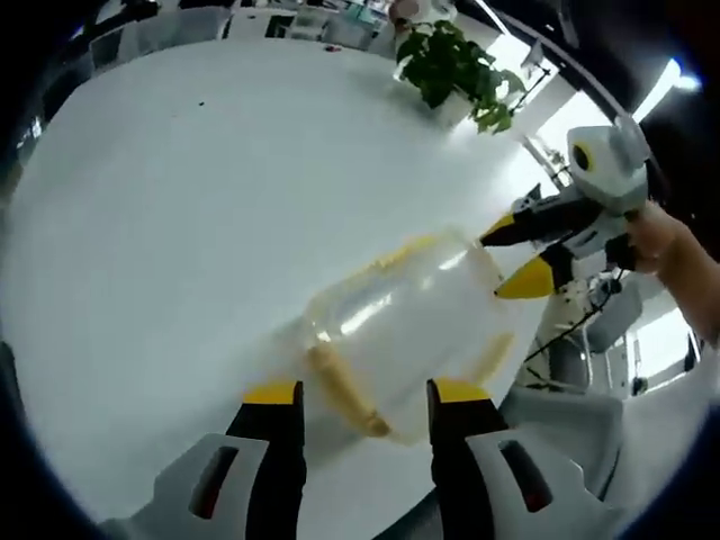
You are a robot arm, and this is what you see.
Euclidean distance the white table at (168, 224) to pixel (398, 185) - 29.1cm
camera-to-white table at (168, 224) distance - 16.3cm
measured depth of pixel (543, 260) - 14.7cm
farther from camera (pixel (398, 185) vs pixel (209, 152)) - pixel (398, 185)
